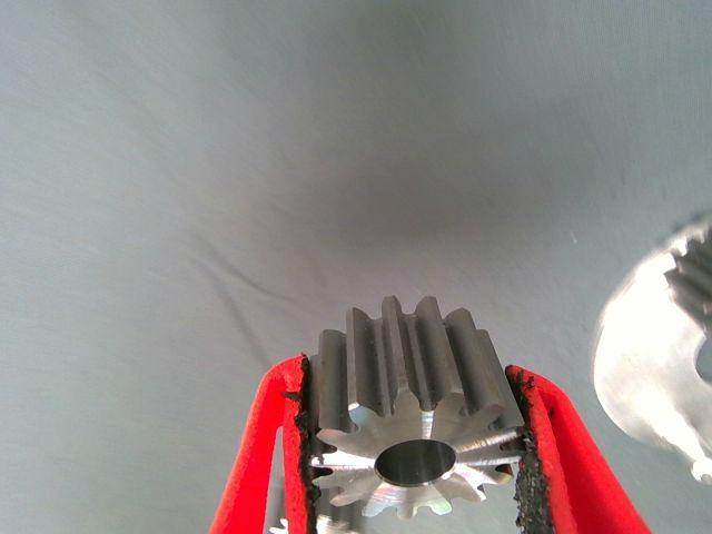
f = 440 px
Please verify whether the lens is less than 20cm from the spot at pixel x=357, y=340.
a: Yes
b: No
a: Yes
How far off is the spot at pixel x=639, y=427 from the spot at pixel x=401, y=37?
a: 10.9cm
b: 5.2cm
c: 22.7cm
c: 22.7cm
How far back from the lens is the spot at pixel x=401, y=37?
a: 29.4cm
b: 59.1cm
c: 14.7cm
c: 14.7cm
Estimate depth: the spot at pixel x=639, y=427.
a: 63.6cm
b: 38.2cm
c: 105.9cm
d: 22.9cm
d: 22.9cm
